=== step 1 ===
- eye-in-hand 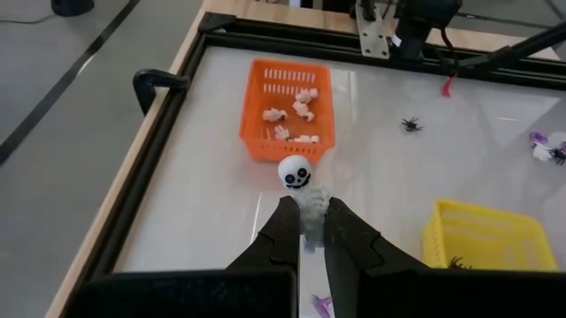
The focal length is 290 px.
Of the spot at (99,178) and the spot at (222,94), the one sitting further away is the spot at (99,178).
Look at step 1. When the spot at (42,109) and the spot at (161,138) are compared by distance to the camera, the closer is the spot at (161,138).
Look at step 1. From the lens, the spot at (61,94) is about 61 in away.
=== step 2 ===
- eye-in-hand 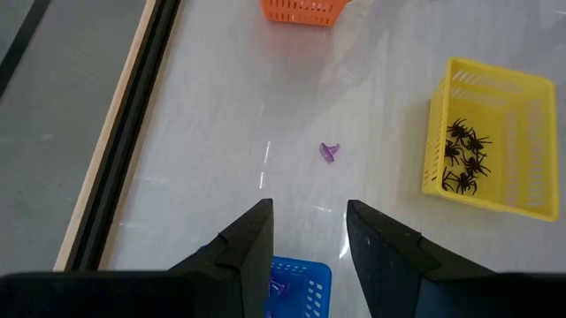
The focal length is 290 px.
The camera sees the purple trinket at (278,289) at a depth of 11 in.
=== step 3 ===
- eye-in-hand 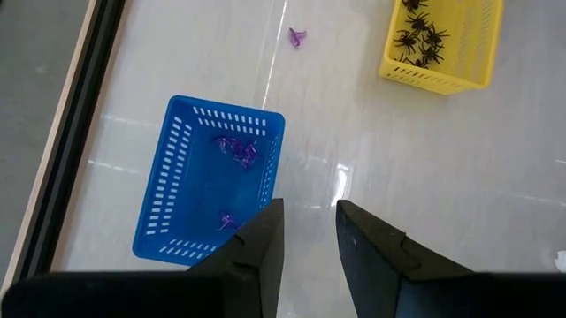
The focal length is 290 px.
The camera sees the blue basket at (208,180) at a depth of 12 in.
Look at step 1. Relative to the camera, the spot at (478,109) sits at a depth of 19 in.
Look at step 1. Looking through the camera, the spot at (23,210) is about 46 in away.
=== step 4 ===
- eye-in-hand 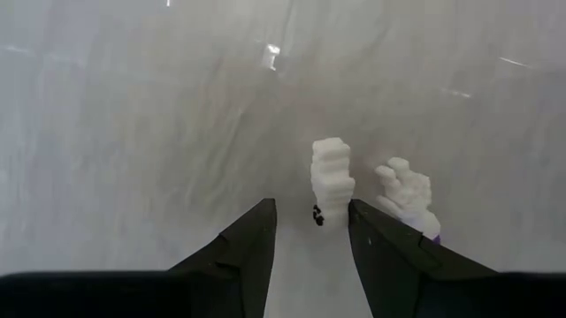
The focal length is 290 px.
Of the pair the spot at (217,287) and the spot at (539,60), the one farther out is the spot at (539,60).
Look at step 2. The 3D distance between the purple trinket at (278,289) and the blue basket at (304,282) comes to 1 in.
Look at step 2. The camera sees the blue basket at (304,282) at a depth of 11 in.
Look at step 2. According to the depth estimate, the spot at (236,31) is 14 in from the camera.
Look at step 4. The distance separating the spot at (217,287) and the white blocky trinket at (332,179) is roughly 2 in.
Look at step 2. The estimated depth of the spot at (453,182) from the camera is 12 in.
